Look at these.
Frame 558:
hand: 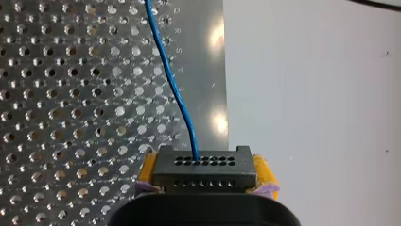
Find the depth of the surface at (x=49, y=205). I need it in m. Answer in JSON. {"estimate_m": 0.276}
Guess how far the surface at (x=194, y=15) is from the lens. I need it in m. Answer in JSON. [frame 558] {"estimate_m": 0.294}
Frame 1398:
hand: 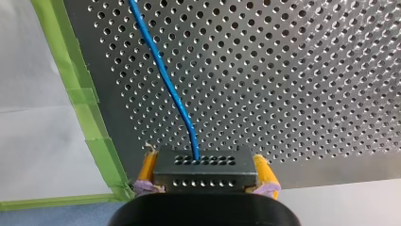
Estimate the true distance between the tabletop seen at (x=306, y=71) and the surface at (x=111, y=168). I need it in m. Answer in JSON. {"estimate_m": 0.352}
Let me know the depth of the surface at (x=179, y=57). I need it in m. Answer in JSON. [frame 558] {"estimate_m": 0.293}
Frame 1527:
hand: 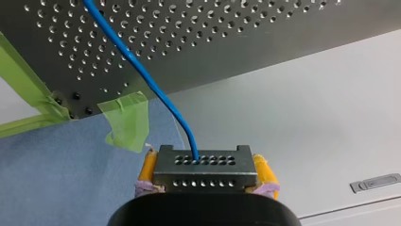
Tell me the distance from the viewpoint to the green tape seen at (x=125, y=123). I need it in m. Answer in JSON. {"estimate_m": 0.438}
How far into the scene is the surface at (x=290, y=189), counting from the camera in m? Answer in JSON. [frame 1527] {"estimate_m": 0.731}
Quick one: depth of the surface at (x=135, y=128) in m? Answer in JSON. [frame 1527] {"estimate_m": 0.423}
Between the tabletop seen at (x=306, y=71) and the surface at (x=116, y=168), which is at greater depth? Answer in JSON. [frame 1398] {"estimate": "surface at (x=116, y=168)"}
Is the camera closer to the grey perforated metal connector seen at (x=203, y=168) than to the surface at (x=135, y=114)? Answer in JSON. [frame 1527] {"estimate": true}
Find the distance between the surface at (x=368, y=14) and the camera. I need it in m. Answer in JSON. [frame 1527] {"estimate_m": 0.355}
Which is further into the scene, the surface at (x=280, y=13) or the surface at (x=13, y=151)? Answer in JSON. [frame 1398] {"estimate": "surface at (x=13, y=151)"}
